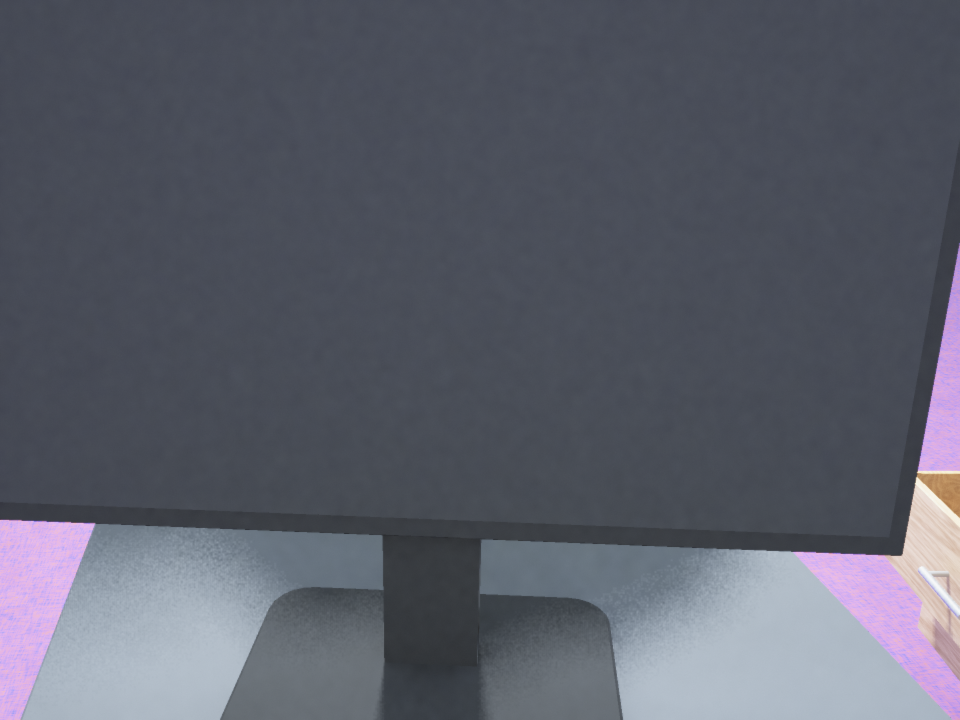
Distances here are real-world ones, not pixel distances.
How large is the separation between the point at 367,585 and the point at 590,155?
35.3 cm

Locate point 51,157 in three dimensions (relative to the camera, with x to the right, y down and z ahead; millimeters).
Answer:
(-210, -99, 478)

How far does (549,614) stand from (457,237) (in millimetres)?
273

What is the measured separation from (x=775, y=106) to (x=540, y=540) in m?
0.255

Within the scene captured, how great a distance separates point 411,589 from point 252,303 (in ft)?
0.619

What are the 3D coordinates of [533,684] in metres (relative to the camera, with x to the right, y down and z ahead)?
(0.031, 0.187, 0.560)

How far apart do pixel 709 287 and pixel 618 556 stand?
0.295 metres

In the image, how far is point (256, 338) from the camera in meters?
0.504

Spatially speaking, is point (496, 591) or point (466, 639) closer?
point (466, 639)

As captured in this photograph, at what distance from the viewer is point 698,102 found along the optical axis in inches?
17.94

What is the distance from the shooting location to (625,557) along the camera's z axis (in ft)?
2.349

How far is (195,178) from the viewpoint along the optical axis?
47.8cm

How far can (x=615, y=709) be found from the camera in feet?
1.775

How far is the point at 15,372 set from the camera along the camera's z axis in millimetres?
516

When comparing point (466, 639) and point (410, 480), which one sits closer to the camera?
point (410, 480)

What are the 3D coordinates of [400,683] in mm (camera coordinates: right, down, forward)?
(-46, 186, 558)

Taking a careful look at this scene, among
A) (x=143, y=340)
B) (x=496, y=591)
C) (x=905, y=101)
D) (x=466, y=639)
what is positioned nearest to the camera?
(x=905, y=101)

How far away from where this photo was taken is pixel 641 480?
1.706 feet

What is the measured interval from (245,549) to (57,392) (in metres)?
0.238

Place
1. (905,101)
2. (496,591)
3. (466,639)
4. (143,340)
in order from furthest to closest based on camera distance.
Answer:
(496,591) → (466,639) → (143,340) → (905,101)

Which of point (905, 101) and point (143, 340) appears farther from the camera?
point (143, 340)

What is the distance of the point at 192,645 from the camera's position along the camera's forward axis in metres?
0.605

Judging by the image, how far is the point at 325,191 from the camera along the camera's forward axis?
0.477 meters
